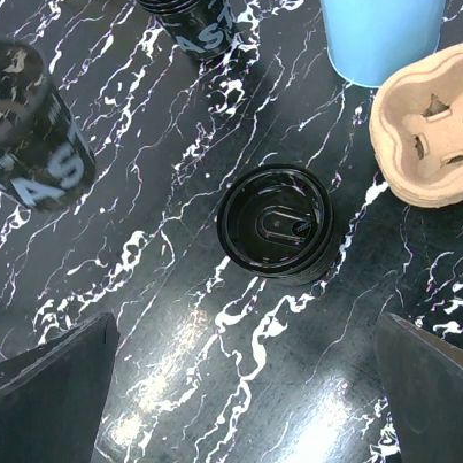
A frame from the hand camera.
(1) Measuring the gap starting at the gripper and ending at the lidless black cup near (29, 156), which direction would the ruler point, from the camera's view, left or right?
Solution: Left.
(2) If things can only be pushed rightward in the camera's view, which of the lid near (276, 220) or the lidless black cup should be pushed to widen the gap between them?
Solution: The lid.
